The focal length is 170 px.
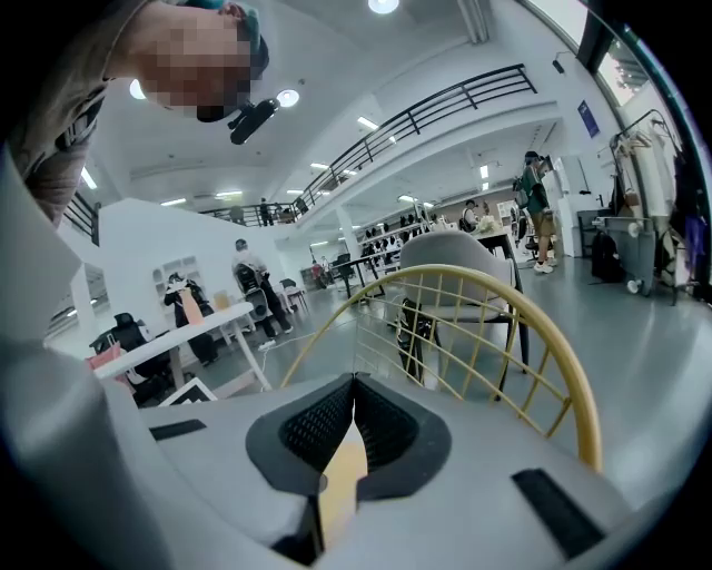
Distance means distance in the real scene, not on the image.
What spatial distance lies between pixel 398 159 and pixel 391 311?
310.8cm

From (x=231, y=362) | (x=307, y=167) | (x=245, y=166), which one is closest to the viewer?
(x=231, y=362)

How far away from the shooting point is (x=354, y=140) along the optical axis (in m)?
5.300

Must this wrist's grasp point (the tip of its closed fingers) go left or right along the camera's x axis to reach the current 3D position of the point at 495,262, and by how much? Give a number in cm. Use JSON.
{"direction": "right", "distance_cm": 44.4}

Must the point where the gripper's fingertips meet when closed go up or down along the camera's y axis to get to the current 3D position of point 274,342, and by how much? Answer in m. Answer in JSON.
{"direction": "down", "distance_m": 0.742}

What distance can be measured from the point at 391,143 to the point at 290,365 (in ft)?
16.194

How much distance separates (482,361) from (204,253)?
4.409 meters

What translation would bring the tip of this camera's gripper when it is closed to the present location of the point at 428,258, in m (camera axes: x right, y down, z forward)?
(0.235, -0.141, 0.397)

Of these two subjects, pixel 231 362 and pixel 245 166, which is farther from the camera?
pixel 245 166

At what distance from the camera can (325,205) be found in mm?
4572

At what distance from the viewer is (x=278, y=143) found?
4282 mm

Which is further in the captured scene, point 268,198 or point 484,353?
point 268,198

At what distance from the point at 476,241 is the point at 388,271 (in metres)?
4.568

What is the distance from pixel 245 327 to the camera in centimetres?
306.3

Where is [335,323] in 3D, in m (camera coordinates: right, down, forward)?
(-0.300, 0.508, 2.248)

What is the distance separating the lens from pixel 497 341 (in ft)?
3.186

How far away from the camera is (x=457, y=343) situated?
1131 mm

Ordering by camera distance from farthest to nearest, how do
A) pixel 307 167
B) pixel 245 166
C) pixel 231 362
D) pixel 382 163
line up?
pixel 307 167 > pixel 245 166 > pixel 382 163 > pixel 231 362

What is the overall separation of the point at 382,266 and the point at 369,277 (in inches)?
20.39

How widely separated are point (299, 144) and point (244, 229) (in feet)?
12.098

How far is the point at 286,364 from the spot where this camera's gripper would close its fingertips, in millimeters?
1711

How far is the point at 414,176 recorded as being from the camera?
359.0cm

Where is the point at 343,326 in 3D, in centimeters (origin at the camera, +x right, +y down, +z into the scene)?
(-17.8, 51.0, 207.1)

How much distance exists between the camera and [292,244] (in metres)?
6.204

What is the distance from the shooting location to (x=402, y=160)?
9.537ft

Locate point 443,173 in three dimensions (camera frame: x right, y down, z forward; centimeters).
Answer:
(230.6, -304.2, 367.1)

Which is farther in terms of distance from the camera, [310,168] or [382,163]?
[310,168]
